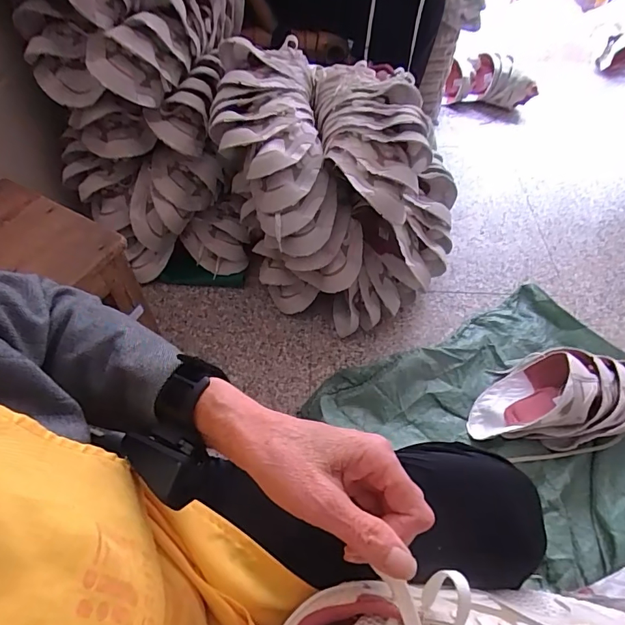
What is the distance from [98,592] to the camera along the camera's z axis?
8.29 inches

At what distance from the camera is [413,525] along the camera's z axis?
0.24 meters

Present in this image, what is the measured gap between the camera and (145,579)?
0.806ft

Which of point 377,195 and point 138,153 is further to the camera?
point 138,153

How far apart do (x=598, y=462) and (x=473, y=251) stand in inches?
18.68

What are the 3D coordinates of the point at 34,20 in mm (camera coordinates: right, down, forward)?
(-439, -460, 695)

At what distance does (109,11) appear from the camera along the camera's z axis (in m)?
0.64

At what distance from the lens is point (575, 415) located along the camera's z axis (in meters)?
0.68

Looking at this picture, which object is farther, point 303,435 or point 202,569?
point 202,569

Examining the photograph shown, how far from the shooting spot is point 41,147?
2.525 feet

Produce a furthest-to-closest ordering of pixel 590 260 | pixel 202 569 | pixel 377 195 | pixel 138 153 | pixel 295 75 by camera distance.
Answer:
1. pixel 590 260
2. pixel 138 153
3. pixel 295 75
4. pixel 377 195
5. pixel 202 569

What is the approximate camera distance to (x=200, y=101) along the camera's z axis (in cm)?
72.4

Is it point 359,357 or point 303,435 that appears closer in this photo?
point 303,435

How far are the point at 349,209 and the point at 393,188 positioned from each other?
0.15m

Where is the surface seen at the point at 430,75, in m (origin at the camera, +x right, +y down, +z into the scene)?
(0.275, -0.552, 1.026)

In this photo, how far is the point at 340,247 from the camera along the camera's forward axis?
0.78m

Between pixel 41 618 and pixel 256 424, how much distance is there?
0.406 feet

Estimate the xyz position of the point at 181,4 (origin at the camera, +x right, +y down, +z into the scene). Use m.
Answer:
(-0.187, -0.440, 0.631)

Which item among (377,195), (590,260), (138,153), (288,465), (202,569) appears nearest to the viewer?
(288,465)

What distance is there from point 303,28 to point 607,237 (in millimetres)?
799

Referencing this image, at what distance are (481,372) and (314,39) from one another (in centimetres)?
75.4

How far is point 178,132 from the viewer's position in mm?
729

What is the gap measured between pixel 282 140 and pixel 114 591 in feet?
1.97
